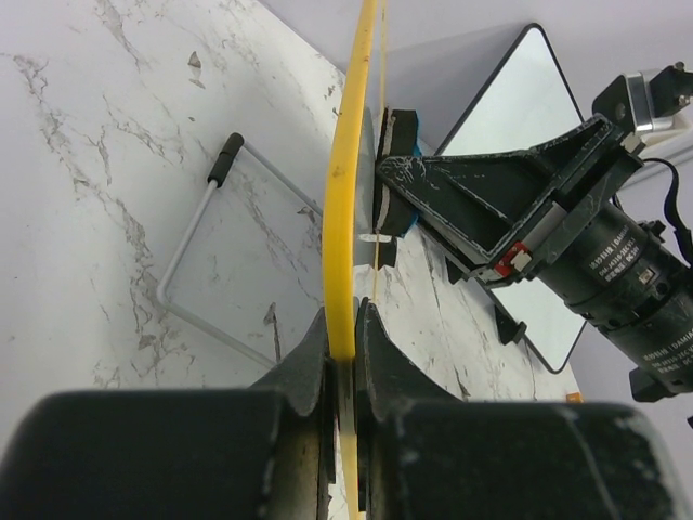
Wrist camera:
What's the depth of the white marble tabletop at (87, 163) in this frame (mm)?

217 mm

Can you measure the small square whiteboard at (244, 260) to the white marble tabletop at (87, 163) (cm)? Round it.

10 cm

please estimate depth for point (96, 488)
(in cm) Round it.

3 cm

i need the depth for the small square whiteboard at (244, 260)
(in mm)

275 mm

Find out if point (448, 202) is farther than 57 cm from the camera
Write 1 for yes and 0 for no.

0

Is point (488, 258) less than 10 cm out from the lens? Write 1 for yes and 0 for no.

0

